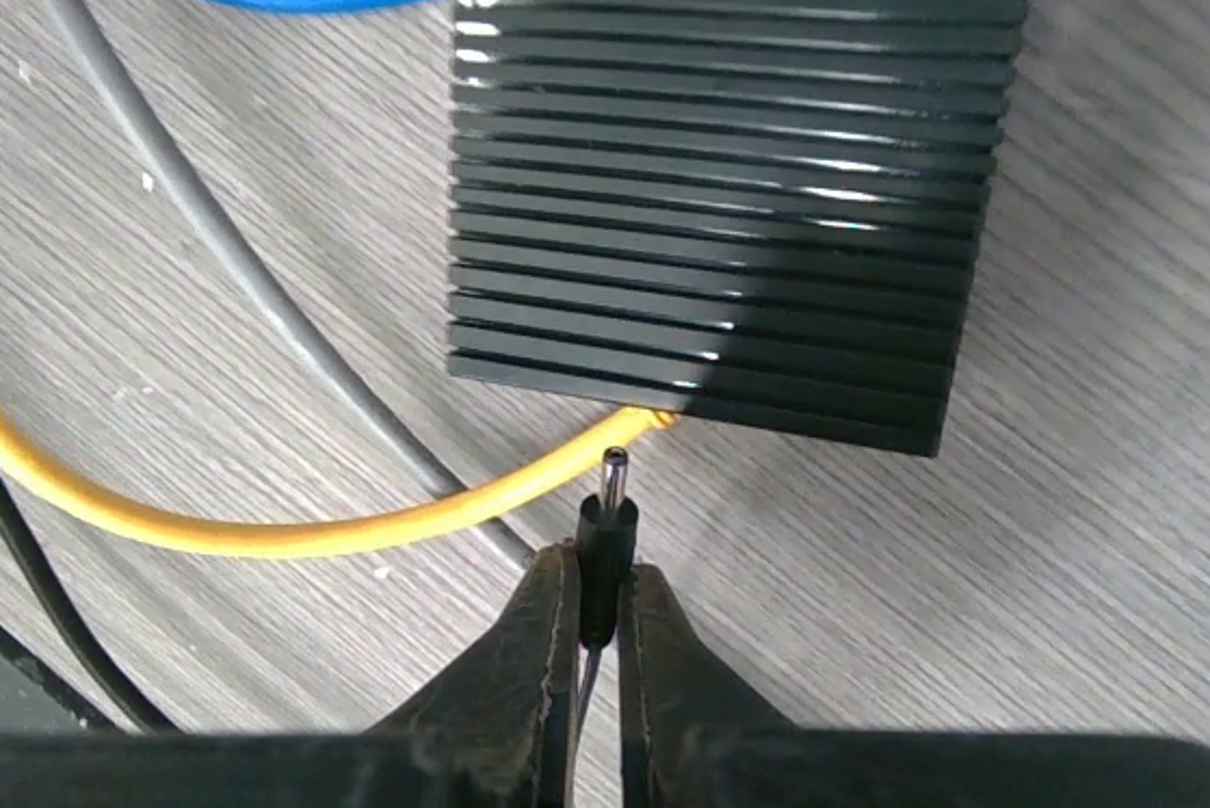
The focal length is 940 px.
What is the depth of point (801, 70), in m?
0.101
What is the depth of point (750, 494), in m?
0.167
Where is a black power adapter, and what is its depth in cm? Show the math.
Location: (728, 98)
Edge pixels: (455, 192), (985, 200)
Size in pixels = sqrt((985 - 455)^2 + (200 - 192)^2) = 530 px
Real size: about 6.3 cm
Distance = focal length * real size / size in pixels = 940 * 6.3 / 530 = 11.2 cm
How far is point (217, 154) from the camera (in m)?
0.181
